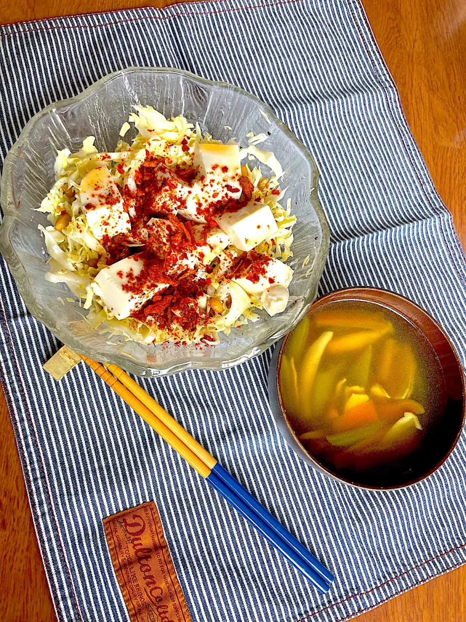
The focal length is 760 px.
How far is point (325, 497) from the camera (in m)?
0.526
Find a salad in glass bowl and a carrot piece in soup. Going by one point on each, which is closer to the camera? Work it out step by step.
Salad in glass bowl: pixel (170, 232), depth ≈ 44.8 cm
Carrot piece in soup: pixel (355, 417), depth ≈ 50.7 cm
Compare the depths: 44.8 < 50.7
Answer: salad in glass bowl
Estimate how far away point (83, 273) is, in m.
0.450
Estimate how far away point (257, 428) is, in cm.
52.5
